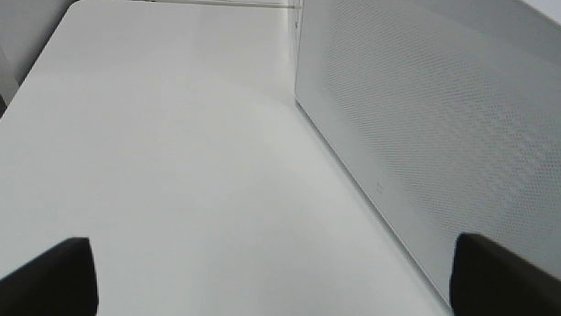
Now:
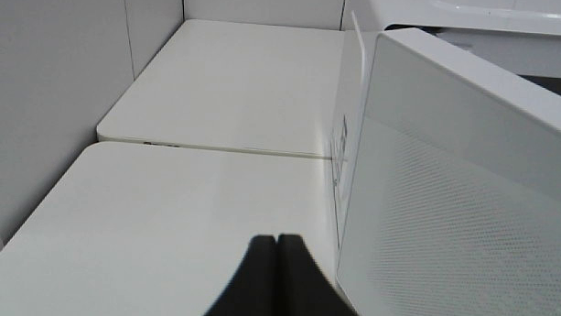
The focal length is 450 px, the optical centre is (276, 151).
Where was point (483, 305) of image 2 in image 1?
[384, 85]
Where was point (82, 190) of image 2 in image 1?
[76, 40]
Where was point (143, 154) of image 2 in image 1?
[124, 9]
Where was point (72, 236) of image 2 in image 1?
[76, 77]
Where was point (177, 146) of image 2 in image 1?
[153, 0]
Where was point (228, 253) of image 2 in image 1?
[208, 85]
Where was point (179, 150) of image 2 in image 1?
[157, 4]
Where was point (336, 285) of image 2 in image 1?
[296, 104]
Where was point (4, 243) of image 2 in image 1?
[18, 84]
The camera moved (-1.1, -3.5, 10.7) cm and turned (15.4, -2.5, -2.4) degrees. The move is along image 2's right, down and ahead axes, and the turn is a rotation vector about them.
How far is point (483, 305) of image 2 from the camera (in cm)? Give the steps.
In image 1: (384, 85)
Lens distortion: small
Corrected for the turn = (384, 85) rotated by (-15.4, 2.5, 2.4) degrees = (405, 212)
Disparity in y = 212 - 305 = -93 px
Pixels from centre = 212 - 151 = 61 px
Depth = (focal length × move down - pixels from centre × move ahead) / disparity = (450 × (-3.5) - 61 × 10.7) / (-93) = (-1575 - 652.7) / (-93) = -2227.7 / (-93) = 24.0 cm
